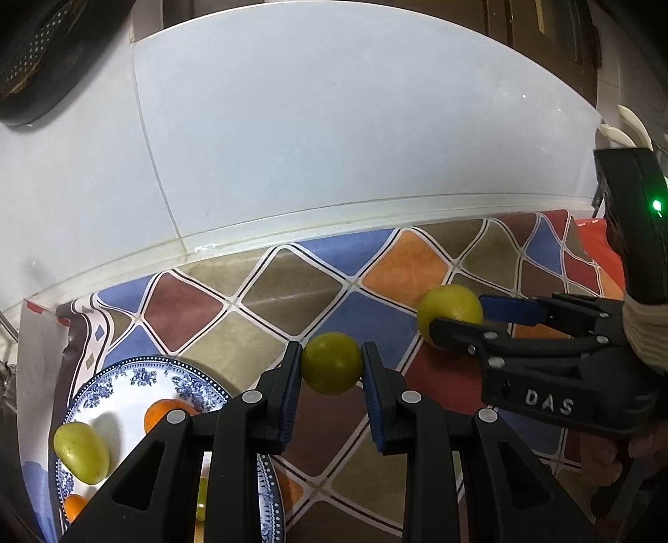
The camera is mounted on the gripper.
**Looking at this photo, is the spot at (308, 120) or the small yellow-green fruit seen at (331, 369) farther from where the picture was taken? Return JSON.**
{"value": "spot at (308, 120)"}

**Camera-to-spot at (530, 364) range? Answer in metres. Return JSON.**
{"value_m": 0.076}

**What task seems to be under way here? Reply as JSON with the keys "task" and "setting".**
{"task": "moving fruit with grippers", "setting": "counter with a patterned covering"}

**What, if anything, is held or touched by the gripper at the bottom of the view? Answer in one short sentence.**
It is holding a round green fruit between its two fingertips.

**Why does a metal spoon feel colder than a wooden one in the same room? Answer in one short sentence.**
Metal conducts heat away from your hand faster than wood does.

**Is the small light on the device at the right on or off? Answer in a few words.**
On, glowing green

